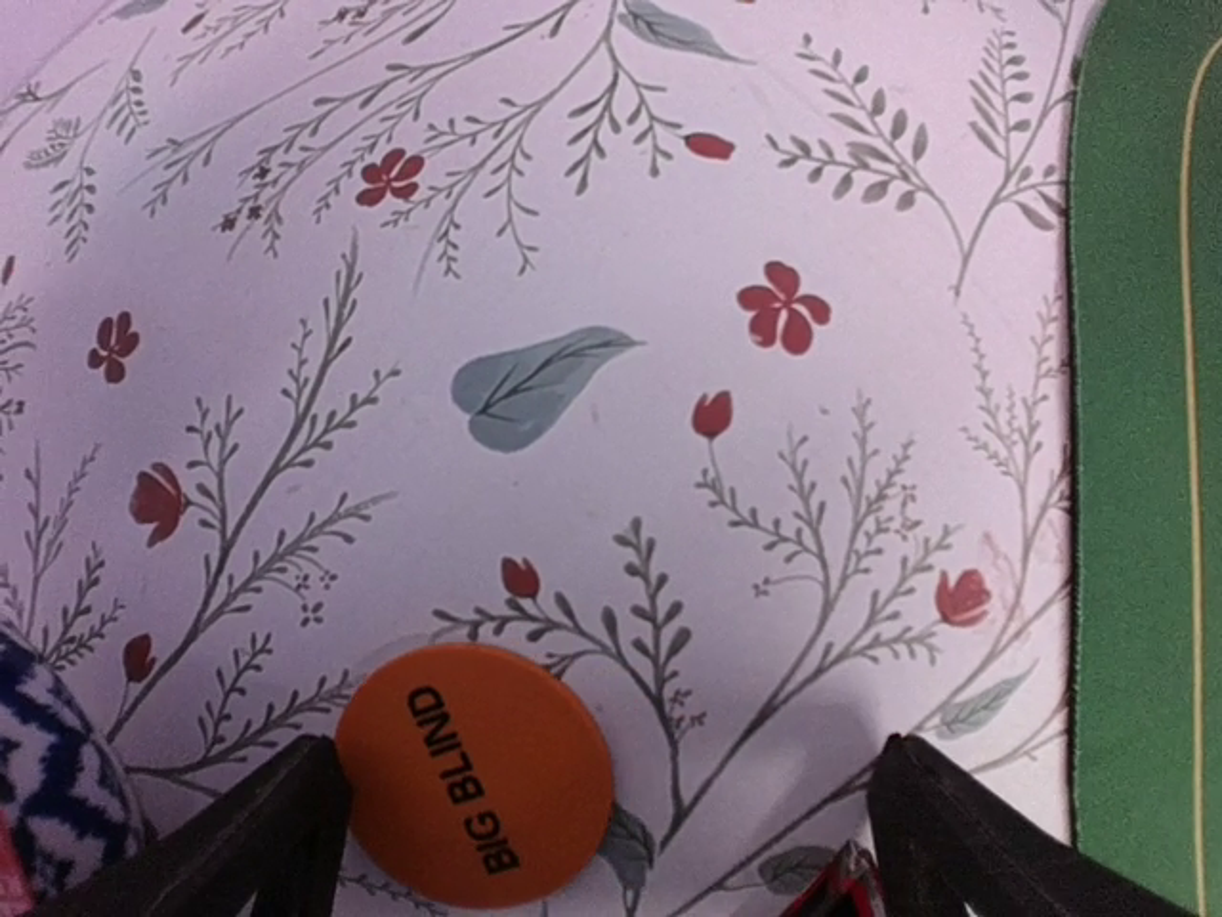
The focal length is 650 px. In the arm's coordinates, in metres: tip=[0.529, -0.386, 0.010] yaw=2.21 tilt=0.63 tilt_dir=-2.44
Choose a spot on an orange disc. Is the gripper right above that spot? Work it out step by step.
Orange disc: at (478, 763)
Going straight down, the gripper lands at: (608, 776)
Offset right in the picture ≈ -0.020 m
Offset up in the picture ≈ 0.001 m
Picture right, in the arm's axes = (cos(yaw), sin(yaw)) = (cos(2.21), sin(2.21)) = (-0.597, 0.803)
Picture up, in the arm's axes = (-sin(yaw), cos(yaw)) = (-0.803, -0.597)
Move = offset right × picture right + offset up × picture up = -0.020 × (-0.597, 0.803) + 0.001 × (-0.803, -0.597) = (0.011, -0.017) m
New position = tip + move = (0.529, -0.386) + (0.011, -0.017) = (0.540, -0.403) m
Length of the move = √(0.011² + (-0.017)²) = 0.02025 m
Lined up (within 0.02 m)? 0.02025 ≥ 0.02, so no
